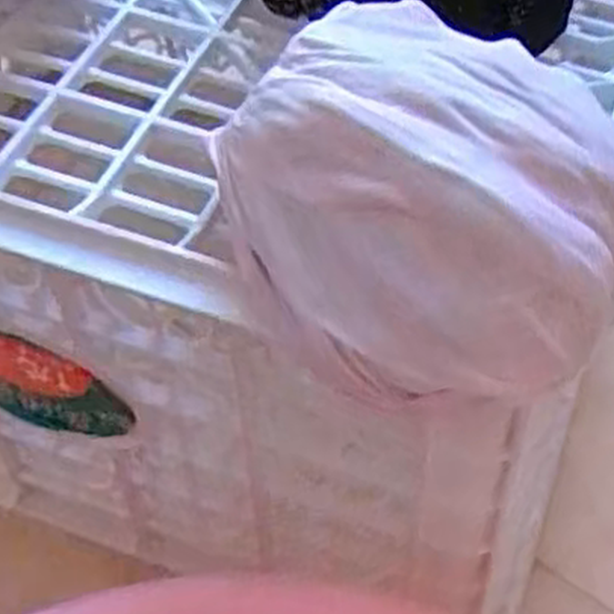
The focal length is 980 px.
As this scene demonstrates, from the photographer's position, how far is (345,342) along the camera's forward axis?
299mm

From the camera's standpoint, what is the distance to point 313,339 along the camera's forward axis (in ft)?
1.012

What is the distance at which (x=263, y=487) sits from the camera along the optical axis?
1.531ft

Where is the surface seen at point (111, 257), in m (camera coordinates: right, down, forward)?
(-0.067, -0.018, 0.352)

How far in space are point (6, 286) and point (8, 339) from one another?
4.5cm

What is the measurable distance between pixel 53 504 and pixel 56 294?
20.8cm

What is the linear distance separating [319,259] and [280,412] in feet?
0.396

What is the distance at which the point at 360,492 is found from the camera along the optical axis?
43.6 centimetres

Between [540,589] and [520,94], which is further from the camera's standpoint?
[540,589]

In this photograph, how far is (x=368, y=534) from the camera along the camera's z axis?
0.465 metres

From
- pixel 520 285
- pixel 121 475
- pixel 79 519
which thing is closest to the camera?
pixel 520 285

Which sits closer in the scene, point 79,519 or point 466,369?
point 466,369

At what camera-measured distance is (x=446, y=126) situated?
0.287 meters

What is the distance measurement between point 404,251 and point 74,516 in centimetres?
35.3

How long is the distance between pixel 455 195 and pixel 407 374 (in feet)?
0.184

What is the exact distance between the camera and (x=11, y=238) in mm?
356

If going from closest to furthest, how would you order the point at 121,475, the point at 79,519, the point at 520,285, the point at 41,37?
the point at 520,285, the point at 41,37, the point at 121,475, the point at 79,519

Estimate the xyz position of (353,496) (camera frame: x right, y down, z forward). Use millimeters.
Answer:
(21, 83, 442)

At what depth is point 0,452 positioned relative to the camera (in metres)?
0.559

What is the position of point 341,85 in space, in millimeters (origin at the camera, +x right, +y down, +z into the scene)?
(10, -69, 299)

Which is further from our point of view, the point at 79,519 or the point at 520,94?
the point at 79,519

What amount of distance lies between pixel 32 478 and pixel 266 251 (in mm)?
297

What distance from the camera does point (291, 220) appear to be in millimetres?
311
